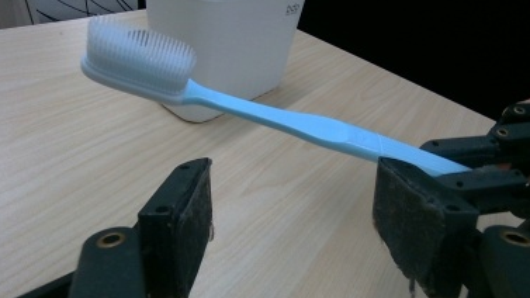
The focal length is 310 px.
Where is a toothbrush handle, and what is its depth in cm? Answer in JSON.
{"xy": [326, 132], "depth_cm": 12.0}
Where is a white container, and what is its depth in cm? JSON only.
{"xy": [235, 23], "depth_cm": 23.1}
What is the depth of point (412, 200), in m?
0.075
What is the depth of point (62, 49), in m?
0.327
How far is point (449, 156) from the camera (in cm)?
14.3
